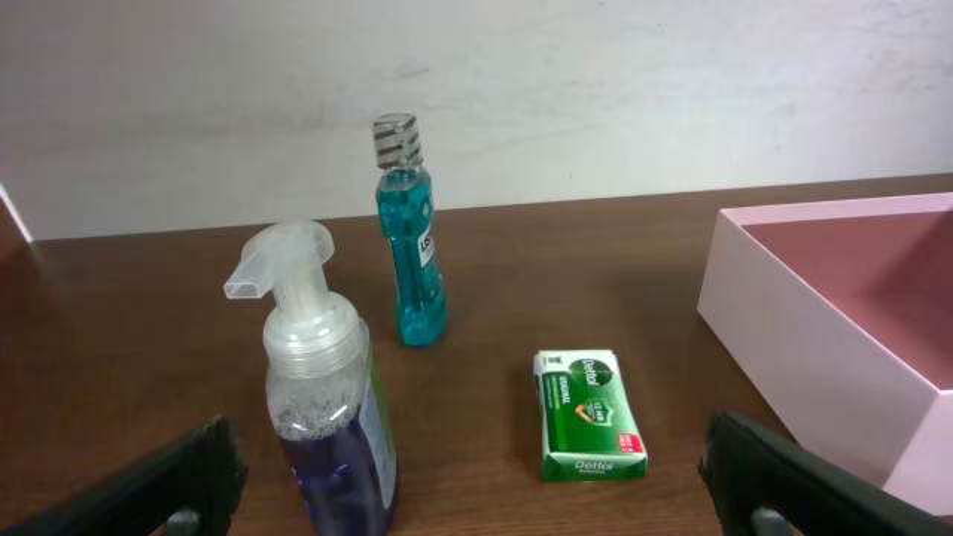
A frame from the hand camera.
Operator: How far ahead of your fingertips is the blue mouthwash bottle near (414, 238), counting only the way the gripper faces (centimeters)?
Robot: Looks like 24.7 centimeters.
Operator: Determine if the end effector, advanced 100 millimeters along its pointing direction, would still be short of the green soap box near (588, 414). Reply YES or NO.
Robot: YES
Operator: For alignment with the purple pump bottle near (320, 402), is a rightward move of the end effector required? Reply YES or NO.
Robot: NO
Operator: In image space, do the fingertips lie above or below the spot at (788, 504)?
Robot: The fingertips appear above the spot at (788, 504) in the picture.
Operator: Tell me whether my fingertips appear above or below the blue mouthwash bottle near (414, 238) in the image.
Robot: In the image, the fingertips are below the blue mouthwash bottle near (414, 238).
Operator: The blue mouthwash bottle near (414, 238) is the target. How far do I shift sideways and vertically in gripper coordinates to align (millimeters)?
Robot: The gripper should go 45 millimeters left and 60 millimeters down.
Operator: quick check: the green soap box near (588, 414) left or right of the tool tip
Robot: The answer is right.
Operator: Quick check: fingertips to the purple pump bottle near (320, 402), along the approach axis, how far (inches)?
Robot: 3.0 inches more.
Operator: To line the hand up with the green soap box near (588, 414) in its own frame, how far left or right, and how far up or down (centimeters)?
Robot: Aligning the claw with the green soap box near (588, 414) in the gripper's own frame takes 6.4 centimeters right and 12.6 centimeters down.
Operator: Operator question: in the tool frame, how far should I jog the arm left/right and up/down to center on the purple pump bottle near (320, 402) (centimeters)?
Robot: To center the purple pump bottle near (320, 402) on the tool axis, the gripper moves 6.2 centimeters left and 5.9 centimeters down.
